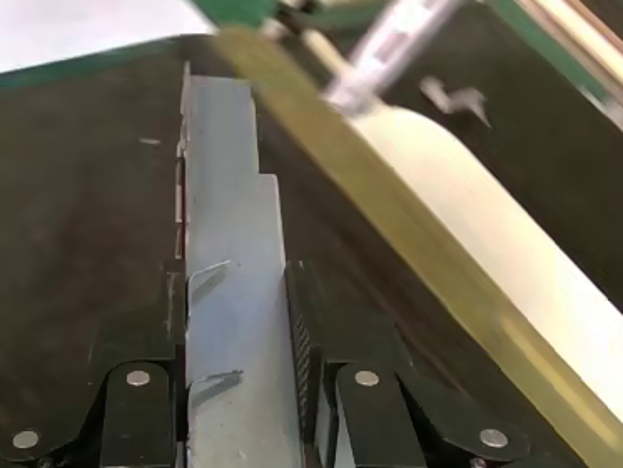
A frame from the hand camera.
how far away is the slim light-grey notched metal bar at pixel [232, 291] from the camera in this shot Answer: Approx. 15.8 centimeters
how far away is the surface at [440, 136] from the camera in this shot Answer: Approx. 54.5 centimeters
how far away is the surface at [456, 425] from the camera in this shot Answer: Approx. 11.4 centimeters
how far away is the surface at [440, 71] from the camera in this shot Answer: Approx. 153.8 centimeters
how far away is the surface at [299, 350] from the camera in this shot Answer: Approx. 14.3 centimeters
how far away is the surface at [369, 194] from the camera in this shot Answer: Approx. 38.9 centimeters
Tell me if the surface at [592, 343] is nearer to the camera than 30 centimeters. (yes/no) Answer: No
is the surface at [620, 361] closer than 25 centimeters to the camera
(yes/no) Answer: No
